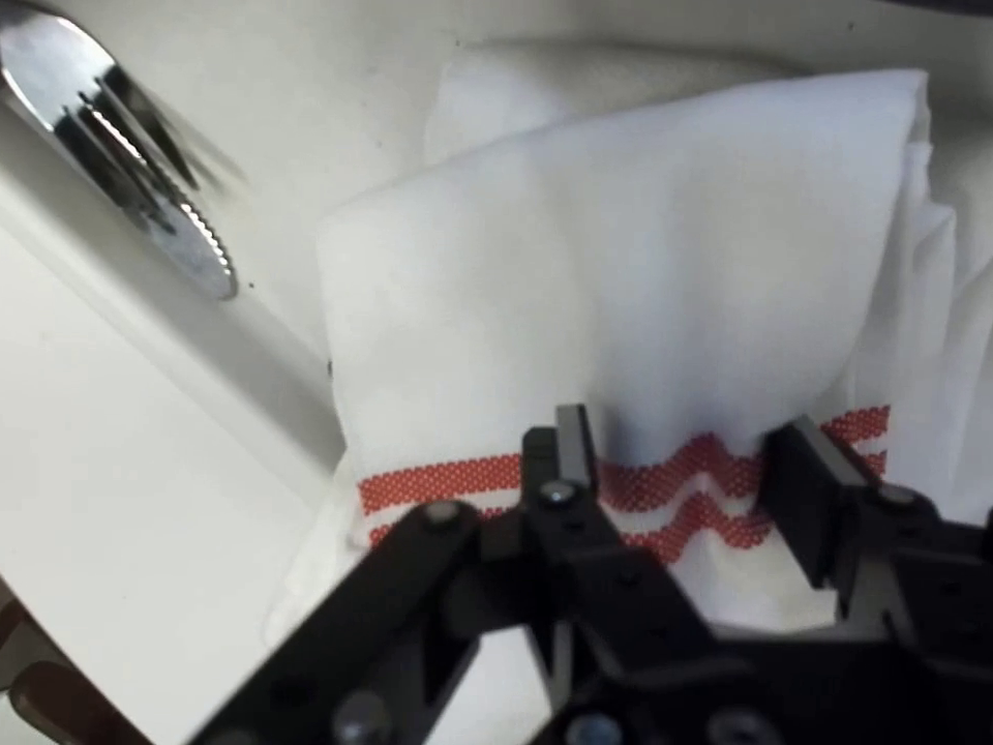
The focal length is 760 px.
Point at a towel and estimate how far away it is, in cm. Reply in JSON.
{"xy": [665, 251], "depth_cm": 15.6}
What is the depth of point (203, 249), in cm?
21.9
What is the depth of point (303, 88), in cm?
20.2
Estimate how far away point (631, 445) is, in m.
0.165
